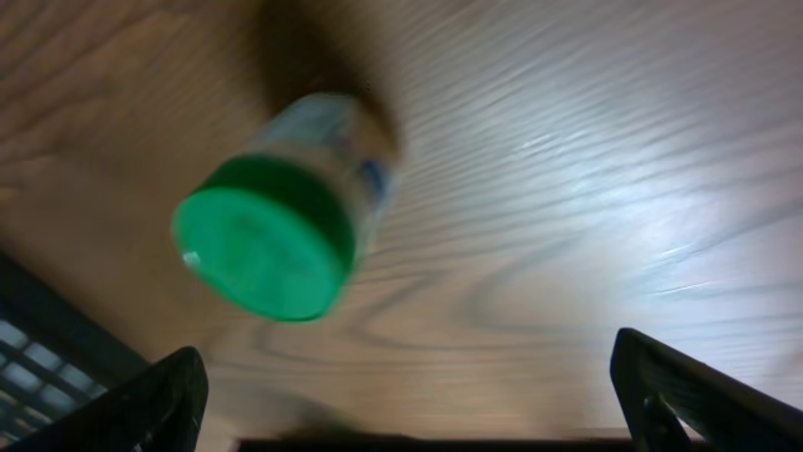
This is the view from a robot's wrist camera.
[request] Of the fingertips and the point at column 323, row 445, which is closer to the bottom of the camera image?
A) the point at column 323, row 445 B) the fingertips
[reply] A
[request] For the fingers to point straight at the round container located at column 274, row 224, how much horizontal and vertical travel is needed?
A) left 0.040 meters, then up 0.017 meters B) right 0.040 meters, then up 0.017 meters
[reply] A
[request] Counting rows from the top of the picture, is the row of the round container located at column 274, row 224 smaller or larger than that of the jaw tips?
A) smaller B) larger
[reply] A
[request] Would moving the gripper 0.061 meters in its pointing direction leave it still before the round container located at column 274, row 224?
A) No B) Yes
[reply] A
